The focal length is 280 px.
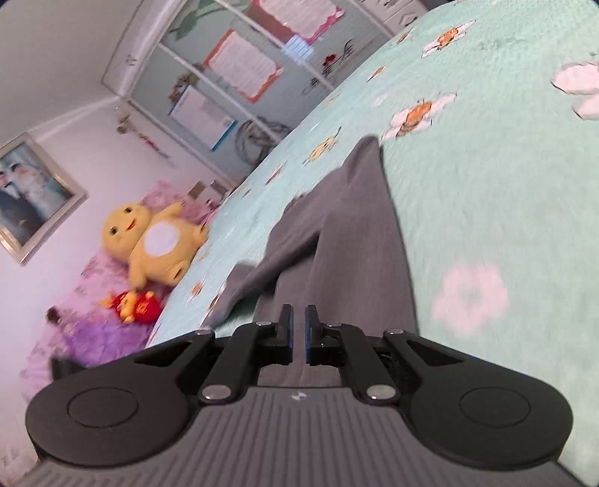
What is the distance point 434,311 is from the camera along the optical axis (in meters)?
0.17

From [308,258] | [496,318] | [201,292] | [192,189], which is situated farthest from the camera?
[192,189]

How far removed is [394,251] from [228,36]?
2425 millimetres

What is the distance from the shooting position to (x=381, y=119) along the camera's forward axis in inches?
19.17

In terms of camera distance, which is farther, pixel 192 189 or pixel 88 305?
pixel 192 189

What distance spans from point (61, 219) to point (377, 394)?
202.4cm

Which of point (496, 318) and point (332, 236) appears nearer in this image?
point (496, 318)

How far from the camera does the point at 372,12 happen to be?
59.71 inches

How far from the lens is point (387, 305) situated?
19.1cm

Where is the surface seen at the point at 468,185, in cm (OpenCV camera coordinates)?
(14.4, -5.1, 20.7)

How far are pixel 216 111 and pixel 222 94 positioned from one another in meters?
0.17

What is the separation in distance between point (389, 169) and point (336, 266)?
0.572 feet

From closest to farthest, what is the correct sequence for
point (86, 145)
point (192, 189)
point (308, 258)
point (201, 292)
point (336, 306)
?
point (336, 306)
point (308, 258)
point (201, 292)
point (86, 145)
point (192, 189)

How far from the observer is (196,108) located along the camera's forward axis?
2.24m

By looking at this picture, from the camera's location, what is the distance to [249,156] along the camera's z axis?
2519 mm

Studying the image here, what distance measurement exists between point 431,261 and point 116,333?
4.477 ft

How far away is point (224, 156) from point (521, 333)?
2.73 metres

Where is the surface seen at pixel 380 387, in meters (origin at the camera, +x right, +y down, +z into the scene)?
(0.018, 0.033, 0.057)

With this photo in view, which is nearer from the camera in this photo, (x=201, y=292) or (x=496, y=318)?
(x=496, y=318)

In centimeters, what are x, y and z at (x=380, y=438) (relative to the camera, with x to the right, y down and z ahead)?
(1.6, 3.9, 4.5)

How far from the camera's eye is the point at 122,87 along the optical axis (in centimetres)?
207.0

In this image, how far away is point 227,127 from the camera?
235.0cm

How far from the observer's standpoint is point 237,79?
6.715 ft
